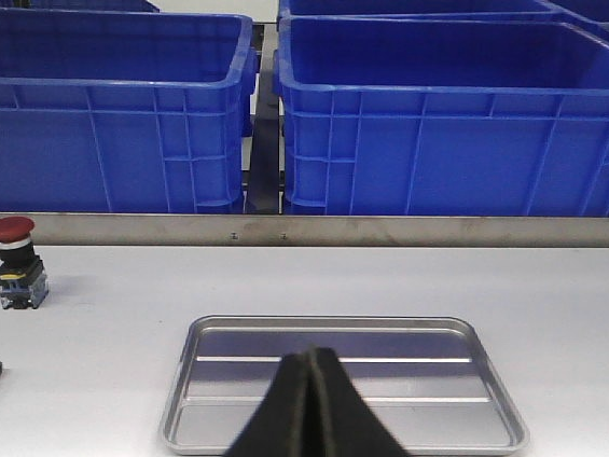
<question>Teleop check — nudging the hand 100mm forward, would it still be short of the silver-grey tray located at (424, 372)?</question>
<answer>Yes</answer>
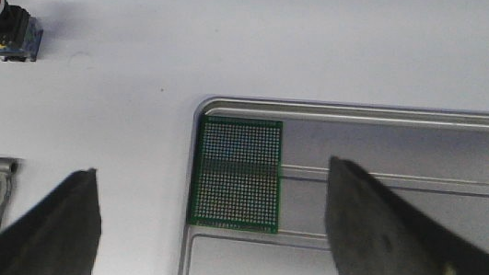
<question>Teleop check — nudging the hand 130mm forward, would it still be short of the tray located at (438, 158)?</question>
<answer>Yes</answer>
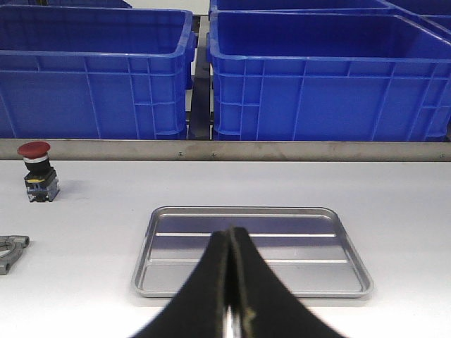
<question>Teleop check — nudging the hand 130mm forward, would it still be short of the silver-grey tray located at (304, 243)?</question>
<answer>Yes</answer>
